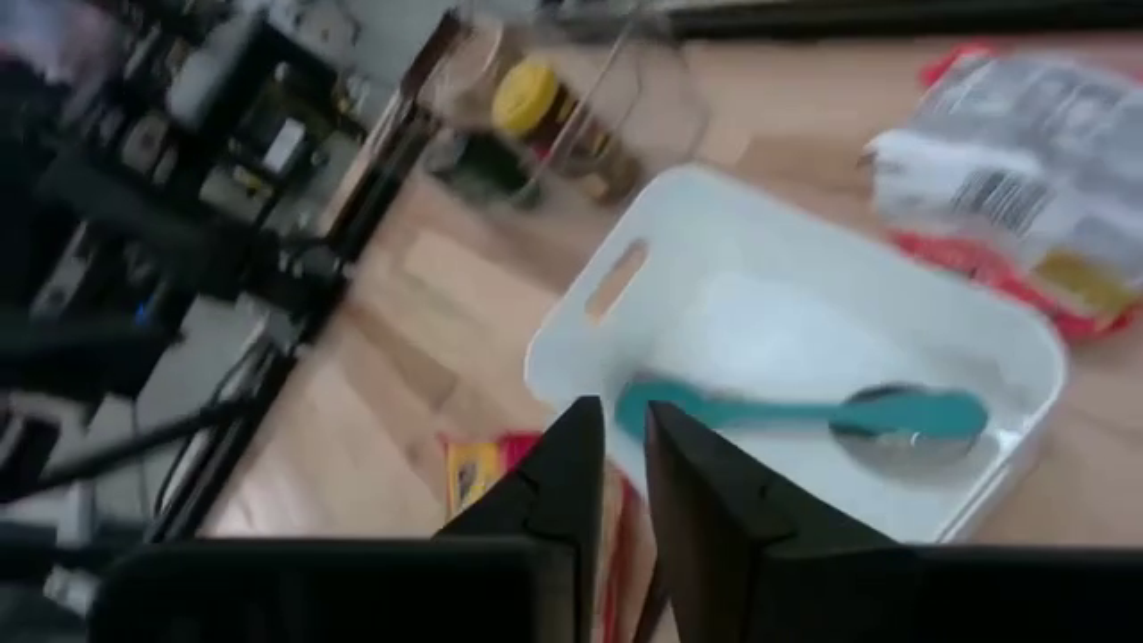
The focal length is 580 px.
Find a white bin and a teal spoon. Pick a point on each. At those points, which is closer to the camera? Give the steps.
White bin: pixel (775, 309), depth ≈ 31.6 cm
Teal spoon: pixel (934, 413), depth ≈ 22.8 cm
Comparison: 22.8 < 31.6
Closer to the camera: teal spoon
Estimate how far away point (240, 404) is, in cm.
66.1
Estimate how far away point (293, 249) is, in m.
0.678
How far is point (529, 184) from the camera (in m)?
0.485
